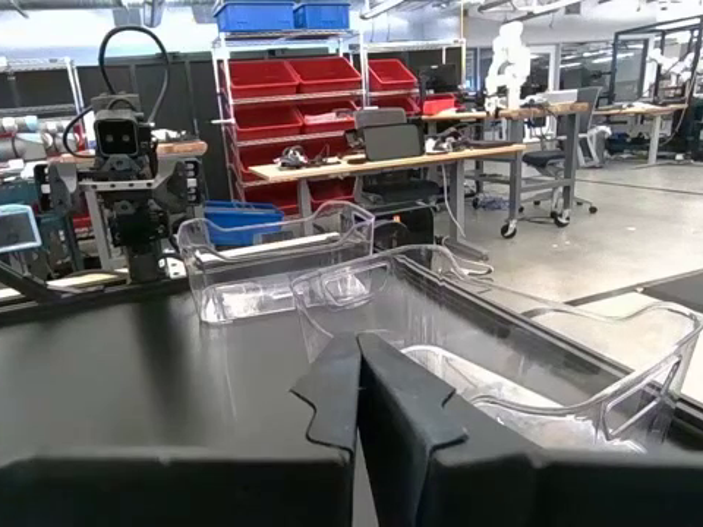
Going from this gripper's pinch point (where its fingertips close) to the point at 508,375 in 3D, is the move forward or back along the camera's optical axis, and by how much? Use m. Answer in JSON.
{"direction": "forward", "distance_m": 0.335}

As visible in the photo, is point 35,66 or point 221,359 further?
point 35,66

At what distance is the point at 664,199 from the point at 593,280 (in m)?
2.156

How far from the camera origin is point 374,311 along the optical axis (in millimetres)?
597

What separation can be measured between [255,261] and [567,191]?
3.622 meters

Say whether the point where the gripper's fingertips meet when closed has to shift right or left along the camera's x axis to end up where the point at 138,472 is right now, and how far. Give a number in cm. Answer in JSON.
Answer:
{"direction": "left", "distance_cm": 1.6}

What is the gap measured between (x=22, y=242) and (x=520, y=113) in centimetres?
316.2

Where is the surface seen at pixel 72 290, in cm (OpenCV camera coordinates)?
(-41.1, 4.0, 66.3)

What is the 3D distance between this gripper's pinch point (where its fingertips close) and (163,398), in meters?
0.381

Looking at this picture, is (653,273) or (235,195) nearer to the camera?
(653,273)

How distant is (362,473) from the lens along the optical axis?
1.077 ft

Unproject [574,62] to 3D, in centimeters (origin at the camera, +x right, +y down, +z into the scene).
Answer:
(226.3, -205.5, 504.7)

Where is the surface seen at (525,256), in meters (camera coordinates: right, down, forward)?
(1.114, -0.042, 3.184)

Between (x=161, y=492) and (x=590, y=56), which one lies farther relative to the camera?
(x=590, y=56)

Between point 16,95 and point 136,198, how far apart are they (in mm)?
3749

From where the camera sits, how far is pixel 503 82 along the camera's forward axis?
3461 millimetres

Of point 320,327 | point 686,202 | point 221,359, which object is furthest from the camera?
point 686,202

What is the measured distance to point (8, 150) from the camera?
94.30 inches

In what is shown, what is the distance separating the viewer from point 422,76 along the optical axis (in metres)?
3.518

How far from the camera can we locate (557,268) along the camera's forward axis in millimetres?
2957

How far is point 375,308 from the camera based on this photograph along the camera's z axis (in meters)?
0.607

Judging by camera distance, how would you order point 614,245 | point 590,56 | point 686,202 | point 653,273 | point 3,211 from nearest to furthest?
point 3,211
point 653,273
point 614,245
point 686,202
point 590,56

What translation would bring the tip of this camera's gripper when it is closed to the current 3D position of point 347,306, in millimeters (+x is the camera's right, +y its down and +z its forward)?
(-7, 36, 501)

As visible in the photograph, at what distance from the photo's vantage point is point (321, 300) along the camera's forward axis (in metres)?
0.634

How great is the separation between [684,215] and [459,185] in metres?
1.809

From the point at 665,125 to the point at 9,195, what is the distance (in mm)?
6028

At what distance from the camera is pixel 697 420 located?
1.169 ft
